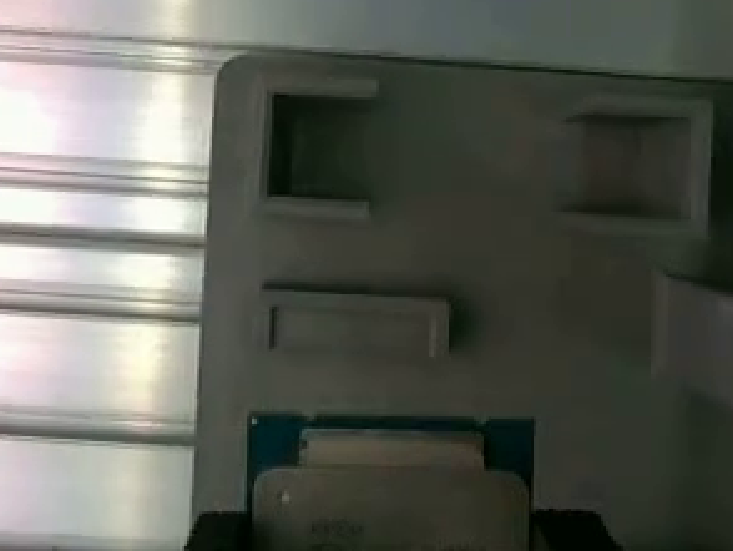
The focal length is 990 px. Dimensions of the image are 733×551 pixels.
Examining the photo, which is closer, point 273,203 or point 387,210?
point 273,203

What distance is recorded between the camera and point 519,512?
156 mm

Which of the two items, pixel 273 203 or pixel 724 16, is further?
pixel 724 16

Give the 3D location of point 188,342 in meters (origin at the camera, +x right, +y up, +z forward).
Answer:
(-0.055, -0.020, 0.309)

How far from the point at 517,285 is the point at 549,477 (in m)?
0.060

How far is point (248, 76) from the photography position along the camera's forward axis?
295 mm

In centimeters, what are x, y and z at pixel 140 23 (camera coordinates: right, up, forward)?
(-7.0, 7.8, 29.7)

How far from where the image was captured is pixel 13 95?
0.298m

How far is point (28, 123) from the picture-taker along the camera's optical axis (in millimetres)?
300

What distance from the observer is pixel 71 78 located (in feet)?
0.980

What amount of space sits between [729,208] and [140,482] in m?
0.202

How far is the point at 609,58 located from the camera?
1.007 ft

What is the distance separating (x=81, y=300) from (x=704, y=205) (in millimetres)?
186

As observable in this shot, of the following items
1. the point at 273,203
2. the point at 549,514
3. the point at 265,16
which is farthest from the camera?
the point at 265,16

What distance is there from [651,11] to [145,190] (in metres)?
0.168

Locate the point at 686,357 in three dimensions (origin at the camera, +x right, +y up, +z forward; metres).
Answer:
(0.093, -0.023, 0.293)

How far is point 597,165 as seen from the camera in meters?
0.305

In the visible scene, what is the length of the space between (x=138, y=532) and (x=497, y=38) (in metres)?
0.191

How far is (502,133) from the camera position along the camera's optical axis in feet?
0.993

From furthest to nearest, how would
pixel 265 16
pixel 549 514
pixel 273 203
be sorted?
pixel 265 16 → pixel 273 203 → pixel 549 514

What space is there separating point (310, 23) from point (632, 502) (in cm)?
17.9

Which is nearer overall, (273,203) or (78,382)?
(273,203)

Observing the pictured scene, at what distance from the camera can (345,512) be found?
15.3 centimetres
